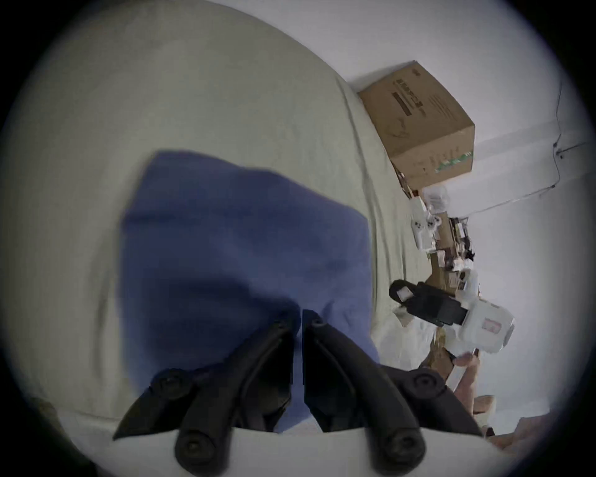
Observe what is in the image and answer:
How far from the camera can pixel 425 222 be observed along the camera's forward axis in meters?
0.721

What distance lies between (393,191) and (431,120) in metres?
0.497

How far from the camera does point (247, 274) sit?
0.125m

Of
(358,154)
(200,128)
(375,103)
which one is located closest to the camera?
(200,128)

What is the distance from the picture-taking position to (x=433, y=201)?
111.3cm

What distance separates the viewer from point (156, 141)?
0.319 feet

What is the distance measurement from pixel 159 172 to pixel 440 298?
328 mm

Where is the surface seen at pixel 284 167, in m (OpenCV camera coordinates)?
(-0.016, -0.082, 0.190)

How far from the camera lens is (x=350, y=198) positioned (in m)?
0.280

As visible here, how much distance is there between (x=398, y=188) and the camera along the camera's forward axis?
2.023ft

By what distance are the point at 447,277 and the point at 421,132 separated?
1.323 meters

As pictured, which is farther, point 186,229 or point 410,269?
point 410,269

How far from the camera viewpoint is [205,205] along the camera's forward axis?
0.114 metres

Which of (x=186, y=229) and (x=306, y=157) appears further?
(x=306, y=157)

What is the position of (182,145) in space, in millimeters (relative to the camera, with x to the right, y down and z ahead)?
(-97, -79, 113)

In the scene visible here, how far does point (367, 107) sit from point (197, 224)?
114.8 centimetres

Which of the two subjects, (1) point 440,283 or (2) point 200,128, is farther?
(1) point 440,283

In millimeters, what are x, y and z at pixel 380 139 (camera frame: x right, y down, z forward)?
(386, -471, 693)

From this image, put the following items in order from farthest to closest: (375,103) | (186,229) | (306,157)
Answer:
(375,103) > (306,157) > (186,229)

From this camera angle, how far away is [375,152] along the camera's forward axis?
1.683ft

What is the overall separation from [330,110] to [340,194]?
10.22 inches

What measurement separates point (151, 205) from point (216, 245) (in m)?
0.054

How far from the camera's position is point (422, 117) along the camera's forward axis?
57.9cm
